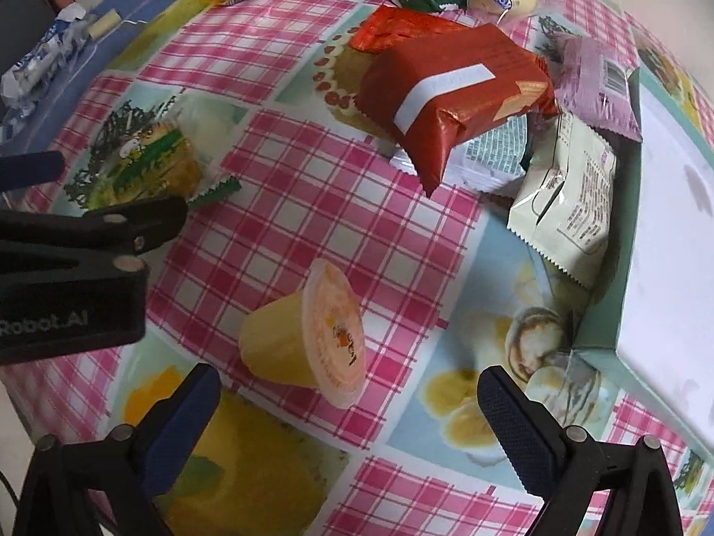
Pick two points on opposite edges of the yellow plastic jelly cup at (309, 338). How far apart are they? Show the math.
Actual size ≈ 4.1 cm
Edges: (292, 384), (336, 267)
Size in pixels = √((336 − 292)² + (384 − 267)²) = 125 px
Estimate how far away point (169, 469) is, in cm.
6.3
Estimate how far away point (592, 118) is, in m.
0.12
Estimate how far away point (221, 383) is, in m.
0.12
